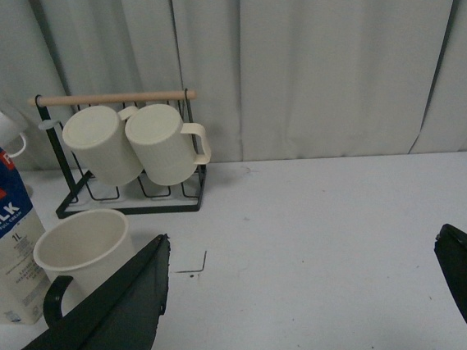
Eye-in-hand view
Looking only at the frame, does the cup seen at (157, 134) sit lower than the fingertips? no
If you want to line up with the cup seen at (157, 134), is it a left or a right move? left
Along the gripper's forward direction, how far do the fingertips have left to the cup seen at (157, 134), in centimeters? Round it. 31 cm
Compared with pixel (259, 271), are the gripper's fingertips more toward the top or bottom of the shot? top
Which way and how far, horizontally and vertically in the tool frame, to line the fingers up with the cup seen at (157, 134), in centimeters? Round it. 14 cm left, 11 cm down
